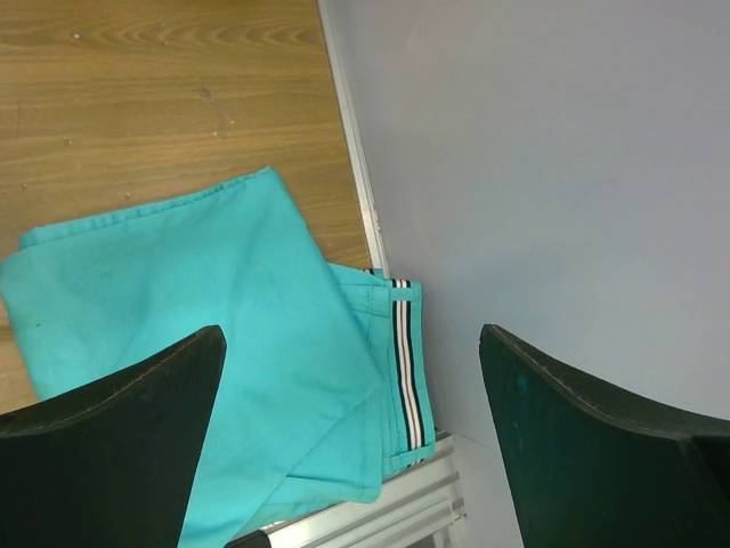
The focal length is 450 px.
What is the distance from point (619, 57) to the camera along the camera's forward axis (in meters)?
0.247

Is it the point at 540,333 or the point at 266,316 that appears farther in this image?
the point at 266,316

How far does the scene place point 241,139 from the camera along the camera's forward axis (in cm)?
41.6

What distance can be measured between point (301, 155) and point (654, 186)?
305 mm

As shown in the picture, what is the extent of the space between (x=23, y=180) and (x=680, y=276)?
1.494 feet

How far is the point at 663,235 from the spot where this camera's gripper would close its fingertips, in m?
0.199

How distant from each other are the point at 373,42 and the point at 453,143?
0.499 ft

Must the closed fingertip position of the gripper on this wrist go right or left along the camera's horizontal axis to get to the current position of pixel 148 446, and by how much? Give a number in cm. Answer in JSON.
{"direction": "left", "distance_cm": 4.3}

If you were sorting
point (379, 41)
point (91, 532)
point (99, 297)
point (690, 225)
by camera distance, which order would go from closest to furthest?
point (91, 532), point (690, 225), point (99, 297), point (379, 41)

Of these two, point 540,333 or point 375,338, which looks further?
point 375,338

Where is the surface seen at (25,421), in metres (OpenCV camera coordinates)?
(-0.057, 0.024, 0.074)

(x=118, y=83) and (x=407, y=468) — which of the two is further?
(x=407, y=468)

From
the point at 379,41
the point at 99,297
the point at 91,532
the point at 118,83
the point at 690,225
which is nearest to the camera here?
the point at 91,532

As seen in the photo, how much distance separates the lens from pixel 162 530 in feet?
0.343

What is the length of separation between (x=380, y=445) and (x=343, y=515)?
0.085 metres

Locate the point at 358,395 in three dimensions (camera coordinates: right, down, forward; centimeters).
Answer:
(-0.8, 10.6, 39.7)

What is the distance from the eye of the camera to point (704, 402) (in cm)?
24.3

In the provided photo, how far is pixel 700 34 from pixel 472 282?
227mm

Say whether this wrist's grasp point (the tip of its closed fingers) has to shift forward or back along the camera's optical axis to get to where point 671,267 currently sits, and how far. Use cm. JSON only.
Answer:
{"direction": "forward", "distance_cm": 9.6}

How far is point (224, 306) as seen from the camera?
37.5cm

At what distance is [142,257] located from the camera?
1.121ft

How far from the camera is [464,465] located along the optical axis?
1.516ft

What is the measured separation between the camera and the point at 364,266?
1.506 feet

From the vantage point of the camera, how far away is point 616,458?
0.220ft

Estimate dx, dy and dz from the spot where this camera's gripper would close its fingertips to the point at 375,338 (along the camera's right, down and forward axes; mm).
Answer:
(13, 38, 269)

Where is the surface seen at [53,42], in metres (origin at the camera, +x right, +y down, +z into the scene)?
(-0.255, -0.189, 0.358)

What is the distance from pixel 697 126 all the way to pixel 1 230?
0.458m
